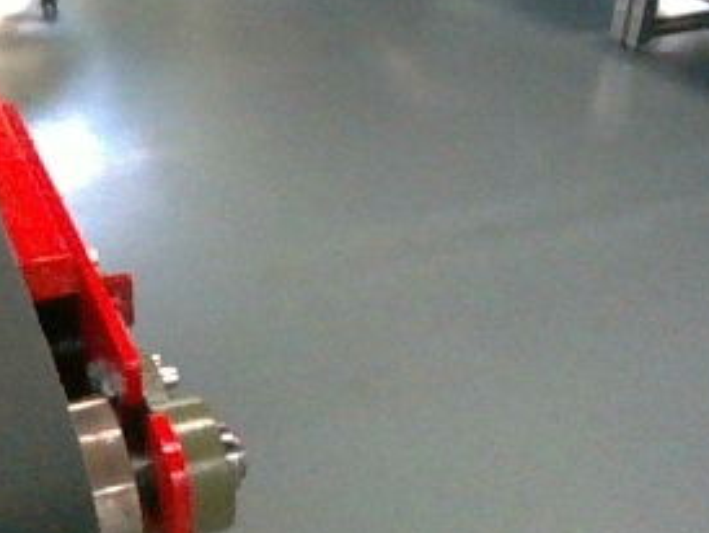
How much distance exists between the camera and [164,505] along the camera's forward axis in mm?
445

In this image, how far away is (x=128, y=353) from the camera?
483 millimetres

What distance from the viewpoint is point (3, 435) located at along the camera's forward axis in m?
0.43

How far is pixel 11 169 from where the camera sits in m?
0.64

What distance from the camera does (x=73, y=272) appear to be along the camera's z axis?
0.55 meters

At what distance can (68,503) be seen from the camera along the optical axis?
1.384ft

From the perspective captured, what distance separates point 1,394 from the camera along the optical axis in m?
0.45
